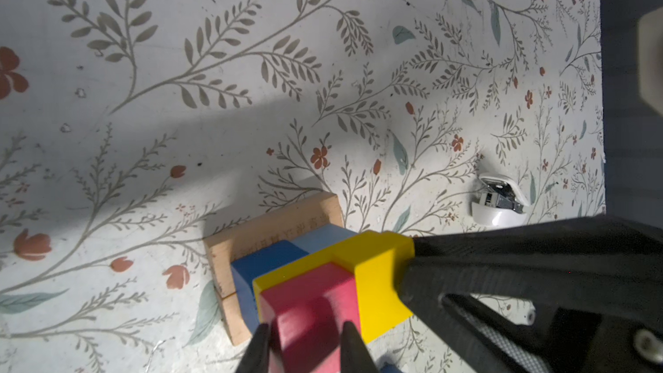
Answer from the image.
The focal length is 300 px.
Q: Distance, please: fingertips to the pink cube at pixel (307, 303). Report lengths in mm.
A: ~13 mm.
